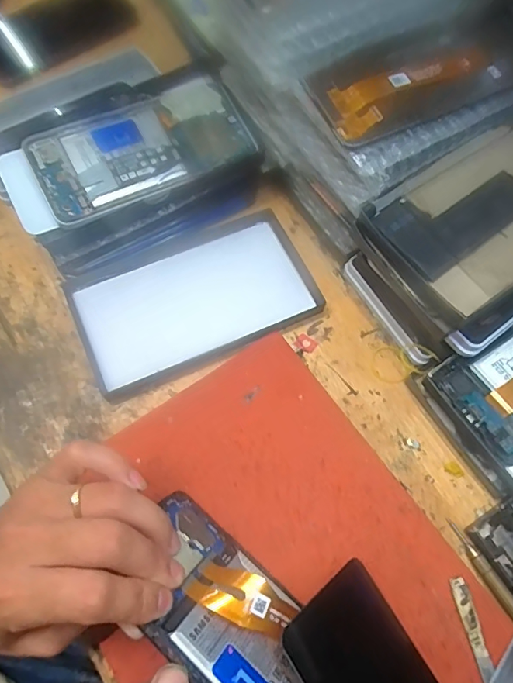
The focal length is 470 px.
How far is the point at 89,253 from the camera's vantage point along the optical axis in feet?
1.155

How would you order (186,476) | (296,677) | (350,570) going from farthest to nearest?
(186,476) → (350,570) → (296,677)

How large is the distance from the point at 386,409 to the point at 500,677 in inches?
6.58

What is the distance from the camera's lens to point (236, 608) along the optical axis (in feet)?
0.807

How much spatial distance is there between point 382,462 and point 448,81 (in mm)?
249

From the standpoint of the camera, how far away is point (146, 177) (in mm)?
339

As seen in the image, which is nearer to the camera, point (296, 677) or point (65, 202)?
point (296, 677)

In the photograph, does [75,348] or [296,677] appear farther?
[75,348]

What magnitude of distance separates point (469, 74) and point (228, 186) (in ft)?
0.589

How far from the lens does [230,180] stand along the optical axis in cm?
36.7

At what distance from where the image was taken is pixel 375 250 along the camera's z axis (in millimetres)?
305

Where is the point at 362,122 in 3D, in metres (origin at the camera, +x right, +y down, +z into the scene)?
(0.063, -0.132, 0.281)

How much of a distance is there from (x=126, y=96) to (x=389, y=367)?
0.924 ft

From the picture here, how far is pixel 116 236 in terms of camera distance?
35.5cm

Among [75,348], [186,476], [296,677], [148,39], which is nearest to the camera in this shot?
[296,677]

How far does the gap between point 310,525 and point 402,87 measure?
0.919 feet

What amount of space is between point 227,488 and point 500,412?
184 mm

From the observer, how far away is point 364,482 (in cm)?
30.8

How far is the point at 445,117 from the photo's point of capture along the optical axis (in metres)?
0.291

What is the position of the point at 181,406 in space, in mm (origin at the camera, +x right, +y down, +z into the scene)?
(-52, 45, 319)

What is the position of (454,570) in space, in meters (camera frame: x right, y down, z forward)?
(0.124, 0.144, 0.288)

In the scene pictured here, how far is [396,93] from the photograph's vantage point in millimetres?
288

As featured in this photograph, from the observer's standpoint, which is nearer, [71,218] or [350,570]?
[350,570]
